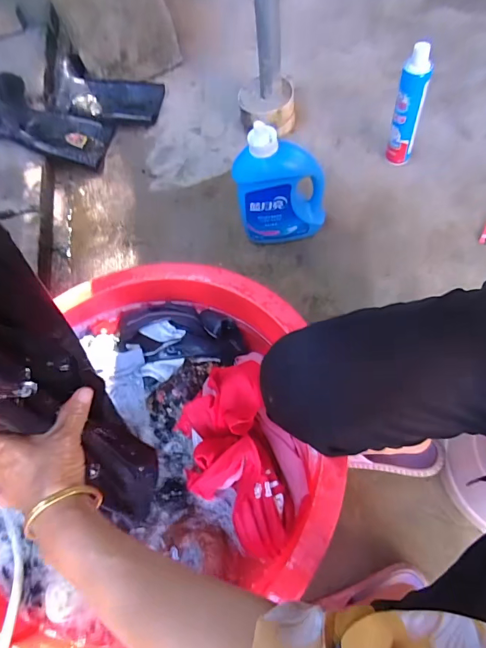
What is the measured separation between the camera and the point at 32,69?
1697 mm

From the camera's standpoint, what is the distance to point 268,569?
62.3 cm

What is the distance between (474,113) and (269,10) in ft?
2.140

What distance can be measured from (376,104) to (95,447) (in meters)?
1.255

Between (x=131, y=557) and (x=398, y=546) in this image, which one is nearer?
(x=131, y=557)

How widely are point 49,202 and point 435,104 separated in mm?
1205

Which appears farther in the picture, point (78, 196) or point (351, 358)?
point (78, 196)

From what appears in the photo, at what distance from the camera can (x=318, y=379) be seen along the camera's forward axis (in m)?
0.322

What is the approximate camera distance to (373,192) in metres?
1.093

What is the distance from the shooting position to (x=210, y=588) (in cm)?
25.0

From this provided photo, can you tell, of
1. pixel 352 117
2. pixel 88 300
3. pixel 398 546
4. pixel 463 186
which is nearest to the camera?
pixel 398 546

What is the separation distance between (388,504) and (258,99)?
113.8cm

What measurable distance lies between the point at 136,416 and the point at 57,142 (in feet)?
3.553

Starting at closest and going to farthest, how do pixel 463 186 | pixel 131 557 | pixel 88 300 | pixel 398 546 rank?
pixel 131 557 → pixel 398 546 → pixel 88 300 → pixel 463 186

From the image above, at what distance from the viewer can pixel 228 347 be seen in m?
0.813

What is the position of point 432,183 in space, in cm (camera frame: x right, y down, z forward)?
(52.4, -37.4, 110.0)

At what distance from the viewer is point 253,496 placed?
2.039 feet

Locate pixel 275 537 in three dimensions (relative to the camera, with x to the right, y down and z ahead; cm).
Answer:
(5.5, 34.2, 60.8)

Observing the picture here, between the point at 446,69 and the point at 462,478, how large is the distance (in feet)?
4.257

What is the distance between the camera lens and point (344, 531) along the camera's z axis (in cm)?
70.0

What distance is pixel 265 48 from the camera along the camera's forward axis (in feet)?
3.707

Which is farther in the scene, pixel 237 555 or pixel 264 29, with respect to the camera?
pixel 264 29

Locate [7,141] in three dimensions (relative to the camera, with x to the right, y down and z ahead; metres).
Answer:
(-0.755, -0.576, 1.386)
